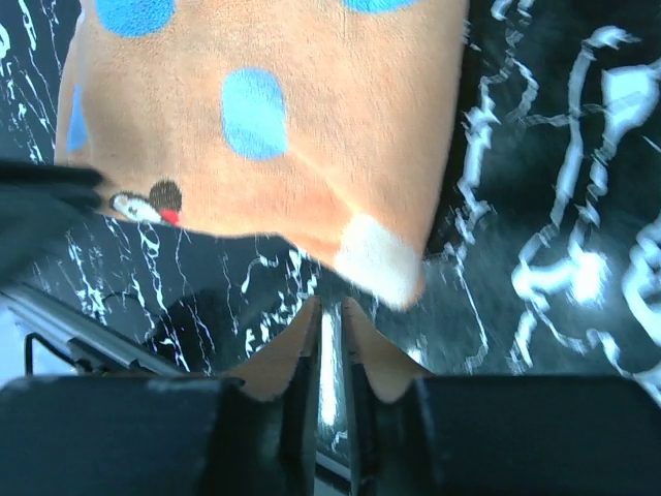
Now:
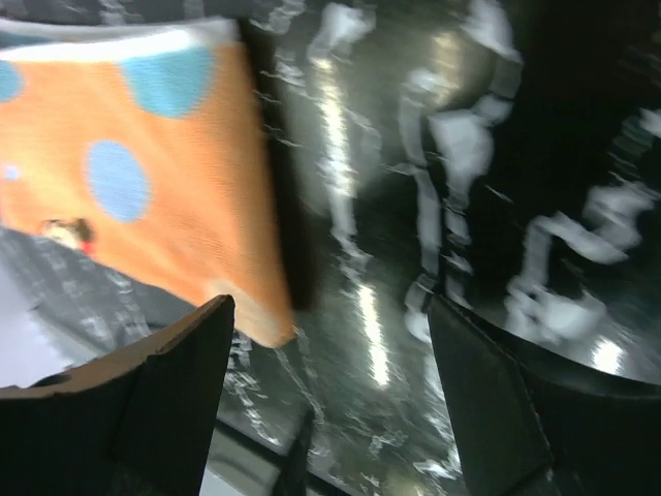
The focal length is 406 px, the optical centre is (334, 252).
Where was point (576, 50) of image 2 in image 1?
out of view
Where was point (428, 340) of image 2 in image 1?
[531, 295]
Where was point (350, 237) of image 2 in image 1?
[475, 189]
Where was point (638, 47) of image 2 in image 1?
out of view
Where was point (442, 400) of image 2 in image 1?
[527, 360]
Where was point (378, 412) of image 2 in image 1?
hidden
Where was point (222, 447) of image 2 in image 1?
hidden
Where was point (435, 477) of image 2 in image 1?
hidden
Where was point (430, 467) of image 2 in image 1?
hidden
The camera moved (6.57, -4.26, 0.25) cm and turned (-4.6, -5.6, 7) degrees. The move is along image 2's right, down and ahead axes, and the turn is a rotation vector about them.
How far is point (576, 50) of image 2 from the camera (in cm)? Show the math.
Same point in image 1: out of view, so can't triangulate
Depth by eye ~ 8.9 cm
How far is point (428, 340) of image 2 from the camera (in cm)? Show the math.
Same point in image 1: (531, 295)
Lens distortion: small
Without the rotation = (531, 295) rotated by (4.6, 5.6, -7) degrees = (584, 236)
Disparity in x = 584 - 428 = 156 px
Pixels from centre = 584 - 334 = 250 px
Depth = (focal length * move right - pixels from centre * move ahead) / disparity = (406 * 6.57 - 250 * 0.25) / 156 = (2667.42 - 62.5) / 156 = 2604.92 / 156 = 16.7 cm
